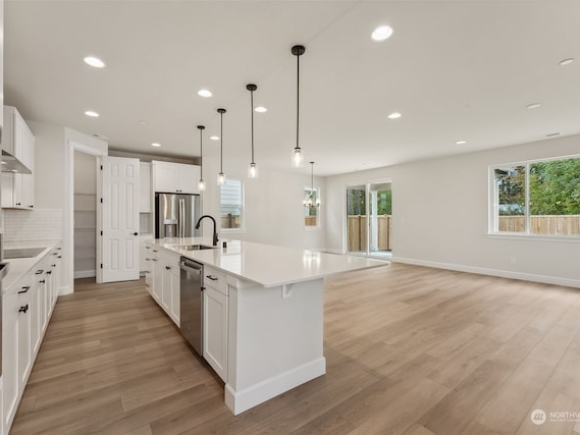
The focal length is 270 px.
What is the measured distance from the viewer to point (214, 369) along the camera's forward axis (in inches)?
79.3

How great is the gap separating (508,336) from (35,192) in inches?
247

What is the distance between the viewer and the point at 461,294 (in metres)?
4.37

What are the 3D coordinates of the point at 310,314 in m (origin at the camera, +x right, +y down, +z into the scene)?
(0.15, 0.75, 2.08)

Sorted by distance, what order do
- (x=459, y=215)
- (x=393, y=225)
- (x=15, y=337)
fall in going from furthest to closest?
(x=393, y=225)
(x=459, y=215)
(x=15, y=337)

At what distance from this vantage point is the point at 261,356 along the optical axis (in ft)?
5.93

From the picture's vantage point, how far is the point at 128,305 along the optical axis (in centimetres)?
367

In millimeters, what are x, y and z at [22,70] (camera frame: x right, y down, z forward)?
(-2616, -1436, 2533)

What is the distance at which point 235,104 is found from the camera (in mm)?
3407

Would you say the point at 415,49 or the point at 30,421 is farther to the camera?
the point at 415,49

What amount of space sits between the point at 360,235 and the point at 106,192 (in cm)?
692

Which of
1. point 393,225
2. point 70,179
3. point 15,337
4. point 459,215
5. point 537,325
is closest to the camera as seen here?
point 15,337

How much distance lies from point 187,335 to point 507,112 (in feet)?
15.8

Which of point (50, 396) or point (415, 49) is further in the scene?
point (415, 49)

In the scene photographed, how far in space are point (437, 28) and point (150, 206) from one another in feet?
18.2

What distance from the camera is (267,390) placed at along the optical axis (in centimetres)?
183

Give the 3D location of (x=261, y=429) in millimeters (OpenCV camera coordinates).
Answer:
(-171, 1243, 1572)

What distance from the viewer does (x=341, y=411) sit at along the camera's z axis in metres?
1.75

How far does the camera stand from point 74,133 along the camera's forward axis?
426 cm

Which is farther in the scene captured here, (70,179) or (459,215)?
(459,215)

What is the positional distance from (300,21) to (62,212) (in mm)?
4296

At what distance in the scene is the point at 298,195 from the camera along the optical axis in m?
8.80

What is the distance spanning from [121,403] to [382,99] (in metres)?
3.84
